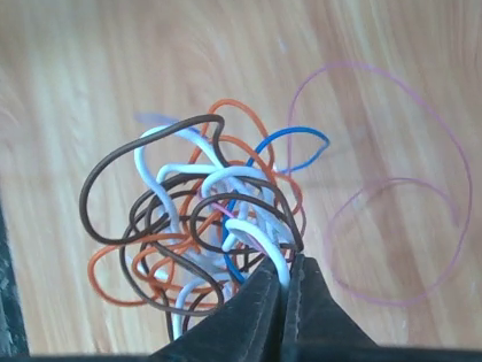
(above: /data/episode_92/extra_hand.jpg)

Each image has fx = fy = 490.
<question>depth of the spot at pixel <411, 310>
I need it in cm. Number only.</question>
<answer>24.4</answer>
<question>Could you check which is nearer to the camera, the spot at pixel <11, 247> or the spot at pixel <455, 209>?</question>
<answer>spot at pixel <455, 209></answer>
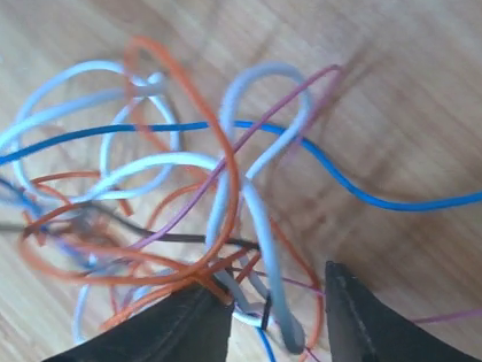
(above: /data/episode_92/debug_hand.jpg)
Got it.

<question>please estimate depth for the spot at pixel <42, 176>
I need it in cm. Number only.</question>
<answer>21.5</answer>
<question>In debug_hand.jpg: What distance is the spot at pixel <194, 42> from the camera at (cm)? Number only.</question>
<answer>15.0</answer>
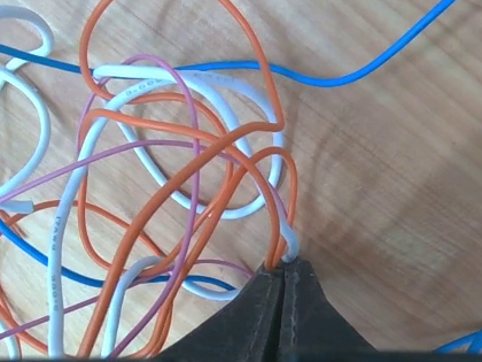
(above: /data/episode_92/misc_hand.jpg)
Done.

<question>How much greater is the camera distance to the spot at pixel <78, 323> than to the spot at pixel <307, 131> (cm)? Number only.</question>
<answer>5.9</answer>
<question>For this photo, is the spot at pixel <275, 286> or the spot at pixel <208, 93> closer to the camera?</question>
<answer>spot at pixel <275, 286></answer>
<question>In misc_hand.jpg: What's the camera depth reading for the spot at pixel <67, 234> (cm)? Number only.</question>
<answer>18.0</answer>
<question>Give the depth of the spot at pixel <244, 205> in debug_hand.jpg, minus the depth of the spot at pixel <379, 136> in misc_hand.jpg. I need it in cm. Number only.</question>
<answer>3.0</answer>
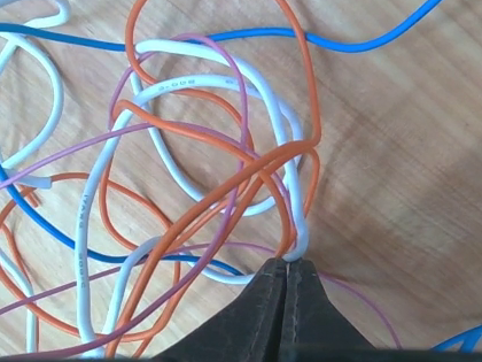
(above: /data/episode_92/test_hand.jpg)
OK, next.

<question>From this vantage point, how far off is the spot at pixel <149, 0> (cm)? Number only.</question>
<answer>14.2</answer>
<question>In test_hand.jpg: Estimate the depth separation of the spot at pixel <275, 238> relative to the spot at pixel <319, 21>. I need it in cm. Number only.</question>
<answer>2.9</answer>
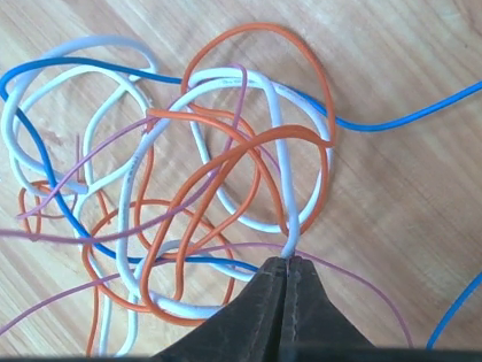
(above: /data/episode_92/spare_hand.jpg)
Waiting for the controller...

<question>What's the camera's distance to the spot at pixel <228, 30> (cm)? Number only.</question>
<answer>16.7</answer>
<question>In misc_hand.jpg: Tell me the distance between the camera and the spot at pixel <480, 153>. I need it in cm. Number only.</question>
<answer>11.8</answer>
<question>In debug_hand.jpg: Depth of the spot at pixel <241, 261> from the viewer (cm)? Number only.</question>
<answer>15.8</answer>
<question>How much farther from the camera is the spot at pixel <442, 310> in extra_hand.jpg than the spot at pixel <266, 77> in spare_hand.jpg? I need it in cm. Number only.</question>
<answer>8.1</answer>
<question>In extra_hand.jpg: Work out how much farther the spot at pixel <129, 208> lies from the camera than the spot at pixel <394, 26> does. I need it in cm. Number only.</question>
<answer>6.5</answer>
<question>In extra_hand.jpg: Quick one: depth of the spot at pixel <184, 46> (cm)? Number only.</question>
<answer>32.6</answer>
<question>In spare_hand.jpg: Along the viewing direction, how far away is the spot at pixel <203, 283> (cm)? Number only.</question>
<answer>20.5</answer>
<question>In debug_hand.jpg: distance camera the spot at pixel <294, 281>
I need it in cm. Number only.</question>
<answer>15.7</answer>
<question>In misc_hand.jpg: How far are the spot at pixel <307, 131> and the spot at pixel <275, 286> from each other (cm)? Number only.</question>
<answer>4.5</answer>
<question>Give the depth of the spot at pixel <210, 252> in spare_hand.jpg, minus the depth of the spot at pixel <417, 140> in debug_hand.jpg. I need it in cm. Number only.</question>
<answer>7.3</answer>
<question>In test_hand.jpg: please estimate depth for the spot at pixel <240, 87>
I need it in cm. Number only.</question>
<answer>13.3</answer>
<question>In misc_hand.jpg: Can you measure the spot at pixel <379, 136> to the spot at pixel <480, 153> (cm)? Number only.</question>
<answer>2.6</answer>
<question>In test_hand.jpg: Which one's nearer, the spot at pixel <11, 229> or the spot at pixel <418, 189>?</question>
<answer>spot at pixel <418, 189></answer>
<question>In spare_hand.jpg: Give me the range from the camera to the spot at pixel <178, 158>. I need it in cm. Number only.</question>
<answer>19.3</answer>
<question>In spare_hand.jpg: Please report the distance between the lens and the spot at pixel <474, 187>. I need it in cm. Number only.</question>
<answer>13.9</answer>
